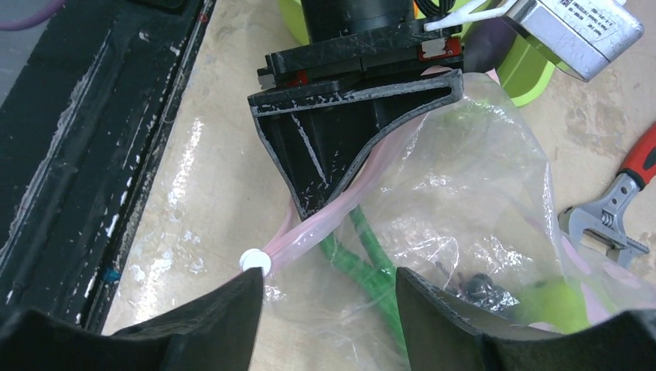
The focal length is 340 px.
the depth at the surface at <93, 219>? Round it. 26 cm
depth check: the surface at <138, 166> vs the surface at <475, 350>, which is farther the surface at <138, 166>
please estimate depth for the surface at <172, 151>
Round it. 29 cm
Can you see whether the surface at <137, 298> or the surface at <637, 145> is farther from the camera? the surface at <637, 145>
